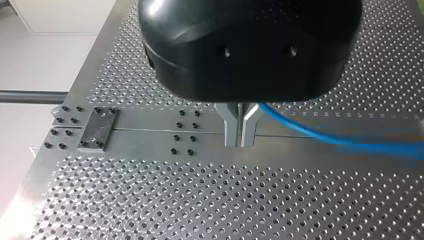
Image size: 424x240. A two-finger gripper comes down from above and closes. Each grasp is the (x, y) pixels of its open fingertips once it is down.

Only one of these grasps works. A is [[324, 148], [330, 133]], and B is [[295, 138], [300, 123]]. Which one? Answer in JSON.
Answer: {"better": "B", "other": "off_balance"}

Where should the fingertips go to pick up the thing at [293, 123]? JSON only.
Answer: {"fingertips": [[301, 140], [307, 125]]}

